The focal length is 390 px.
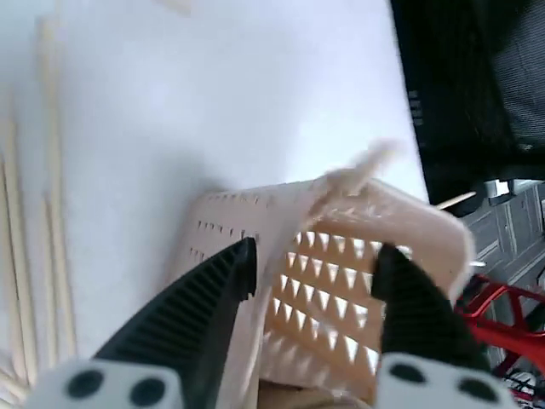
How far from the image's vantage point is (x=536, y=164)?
487mm

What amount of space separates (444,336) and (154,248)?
0.214 meters

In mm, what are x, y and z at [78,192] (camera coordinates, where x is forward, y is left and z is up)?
(242, 118, 3)

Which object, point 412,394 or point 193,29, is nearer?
point 412,394

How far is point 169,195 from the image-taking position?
27.7cm

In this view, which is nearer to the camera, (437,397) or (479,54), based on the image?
(437,397)

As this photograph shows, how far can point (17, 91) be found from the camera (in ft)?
0.747

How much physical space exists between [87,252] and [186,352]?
0.182 meters

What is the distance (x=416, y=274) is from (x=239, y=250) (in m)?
0.055

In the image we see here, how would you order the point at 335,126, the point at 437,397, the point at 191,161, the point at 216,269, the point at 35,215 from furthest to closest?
the point at 335,126
the point at 191,161
the point at 35,215
the point at 216,269
the point at 437,397

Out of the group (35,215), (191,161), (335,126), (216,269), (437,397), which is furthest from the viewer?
(335,126)

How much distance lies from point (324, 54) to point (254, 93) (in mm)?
97

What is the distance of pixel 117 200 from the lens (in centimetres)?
25.6

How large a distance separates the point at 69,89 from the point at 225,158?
4.53 inches

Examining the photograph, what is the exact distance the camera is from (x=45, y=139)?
23.4 centimetres

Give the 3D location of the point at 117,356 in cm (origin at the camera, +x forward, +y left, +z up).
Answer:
(8.1, 3.1, -3.3)

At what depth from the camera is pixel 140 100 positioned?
0.269 metres

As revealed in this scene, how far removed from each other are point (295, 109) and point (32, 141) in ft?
0.689

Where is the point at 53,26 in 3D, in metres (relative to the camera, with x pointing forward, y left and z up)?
(0.240, 0.133, 0.106)

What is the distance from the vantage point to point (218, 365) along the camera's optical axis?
4.13 inches

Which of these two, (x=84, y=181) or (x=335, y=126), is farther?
(x=335, y=126)

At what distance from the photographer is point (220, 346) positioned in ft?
0.346

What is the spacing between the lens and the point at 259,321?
0.494 ft
